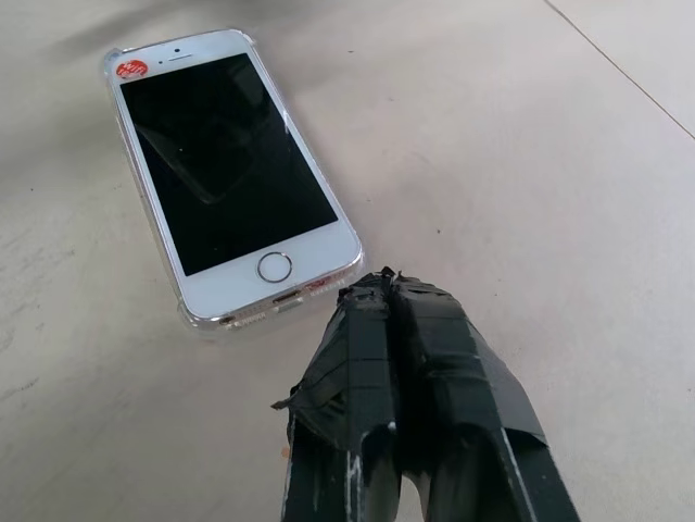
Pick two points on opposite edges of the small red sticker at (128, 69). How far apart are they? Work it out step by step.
Real size ≈ 1.2 cm
Edges: (116, 72), (147, 65)
Size in pixels = √((147 − 116)² + (72 − 65)²) = 32 px
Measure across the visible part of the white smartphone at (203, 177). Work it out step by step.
Real size ≈ 5.9 cm
Edges: (144, 202), (302, 138)
Size in pixels = √((302 − 144)² + (202 − 138)²) = 170 px
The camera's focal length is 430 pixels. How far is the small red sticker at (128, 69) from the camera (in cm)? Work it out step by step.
Distance = focal length × real size ÷ size in pixels = 430 × 1.2 ÷ 32 = 16.1 cm
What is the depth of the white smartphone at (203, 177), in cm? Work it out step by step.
Distance = focal length × real size ÷ size in pixels = 430 × 5.9 ÷ 170 = 14.9 cm
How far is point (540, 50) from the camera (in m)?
0.199
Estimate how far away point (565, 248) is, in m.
0.154
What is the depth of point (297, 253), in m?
0.137
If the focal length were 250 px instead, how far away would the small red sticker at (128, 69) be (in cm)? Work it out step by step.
Distance = focal length × real size ÷ size in pixels = 250 × 1.2 ÷ 32 = 9.4 cm
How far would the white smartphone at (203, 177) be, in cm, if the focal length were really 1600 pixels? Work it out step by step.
Distance = focal length × real size ÷ size in pixels = 1600 × 5.9 ÷ 170 = 55.5 cm
